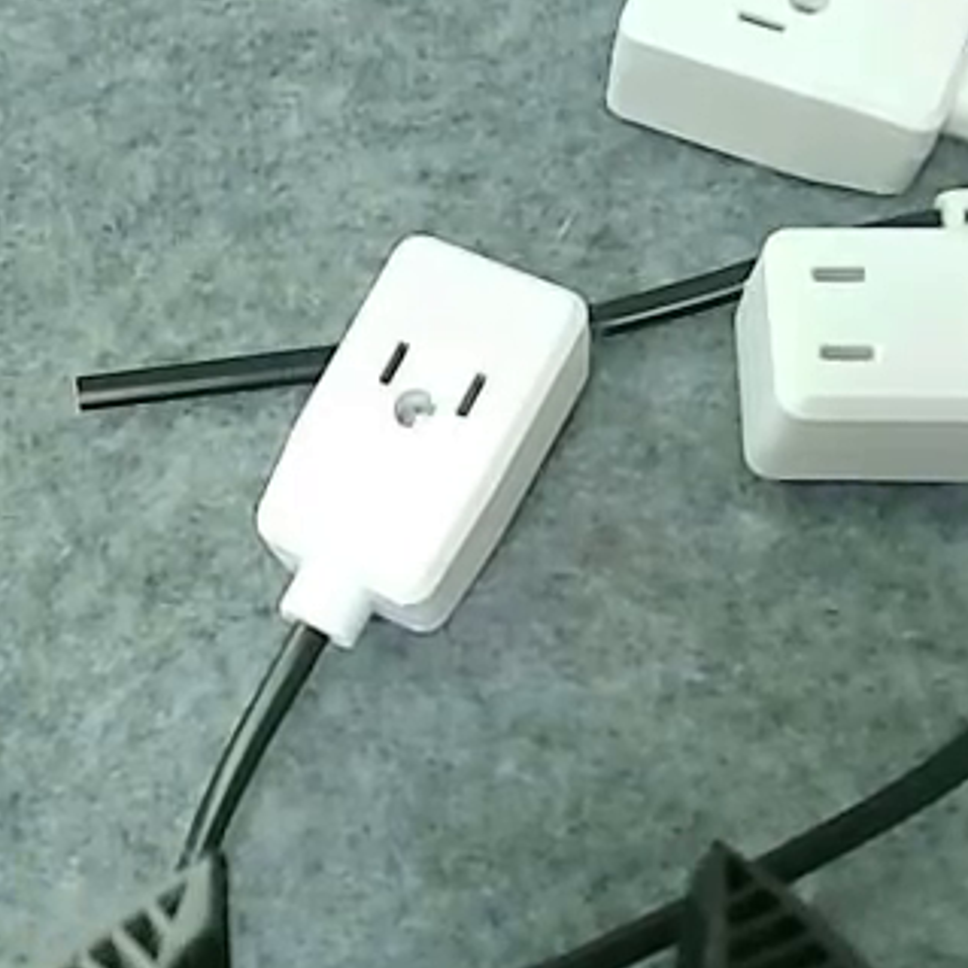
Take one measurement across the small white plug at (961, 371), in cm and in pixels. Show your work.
Actual span ~ 3.2 cm
Opposite edges: (961, 235), (961, 480)
Apparent span = 480 - 235 = 245 px
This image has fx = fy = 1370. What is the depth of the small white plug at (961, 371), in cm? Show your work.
Depth = focal length * actual span / apparent span = 1370 * 3.2 / 245 = 17.9 cm
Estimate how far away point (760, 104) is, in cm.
20.3
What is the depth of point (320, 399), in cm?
18.5
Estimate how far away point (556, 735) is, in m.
0.190
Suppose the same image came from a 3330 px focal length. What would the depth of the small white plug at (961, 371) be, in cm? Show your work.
Depth = focal length * actual span / apparent span = 3330 * 3.2 / 245 = 43.5 cm
